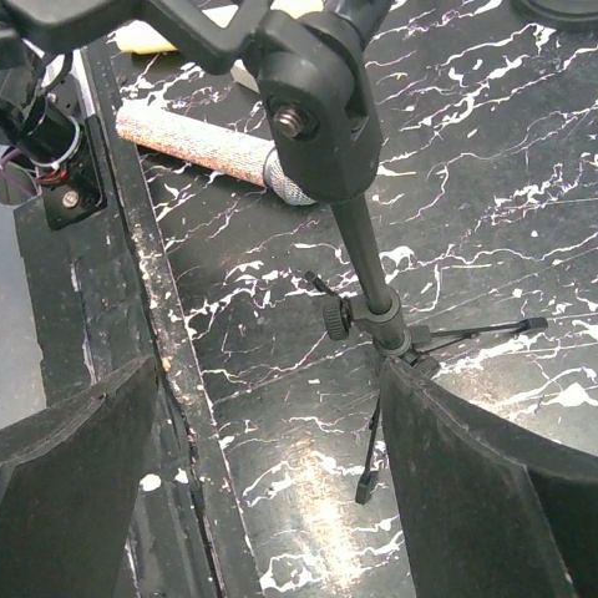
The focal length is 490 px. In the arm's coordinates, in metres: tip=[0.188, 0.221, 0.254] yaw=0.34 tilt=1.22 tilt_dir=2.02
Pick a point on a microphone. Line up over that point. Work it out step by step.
Microphone: at (243, 156)
Spot straight below the gripper: (363, 433)
Gap right in the picture ≈ -0.083 m
Gap up in the picture ≈ 0.230 m
Picture right, in the arm's axes = (cos(yaw), sin(yaw)) = (cos(0.34), sin(0.34)) = (0.943, 0.333)
Picture up, in the arm's axes = (-sin(yaw), cos(yaw)) = (-0.333, 0.943)
Move = gap right × picture right + gap up × picture up = -0.083 × (0.943, 0.333) + 0.230 × (-0.333, 0.943) = (-0.155, 0.189) m
Target = tip + move = (0.188, 0.221) + (-0.155, 0.189) = (0.033, 0.410) m
Distance to move = √((-0.155)² + 0.189²) = 0.244 m
Already lined up (within 0.02 m)? 0.244 ≥ 0.02, so no
